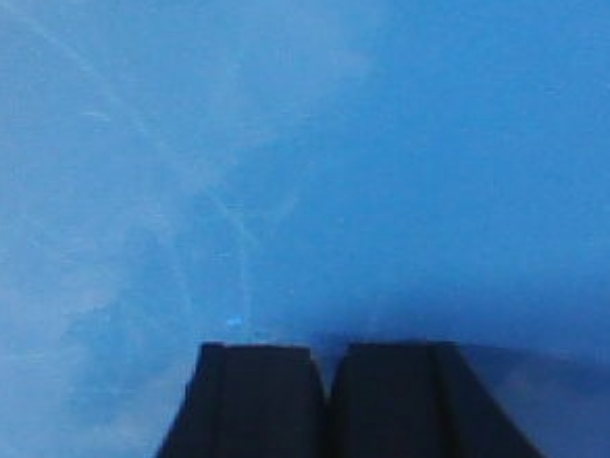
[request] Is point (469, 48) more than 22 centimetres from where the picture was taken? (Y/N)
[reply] N.
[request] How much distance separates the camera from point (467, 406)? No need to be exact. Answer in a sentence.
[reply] The distance from the camera to point (467, 406) is 10 centimetres.
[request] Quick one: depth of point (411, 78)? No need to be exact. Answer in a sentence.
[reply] Point (411, 78) has a depth from the camera of 10 centimetres.
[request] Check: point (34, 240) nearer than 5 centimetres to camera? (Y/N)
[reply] N.
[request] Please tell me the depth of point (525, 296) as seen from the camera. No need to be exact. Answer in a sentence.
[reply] From the look of it, point (525, 296) is 11 centimetres from the camera.
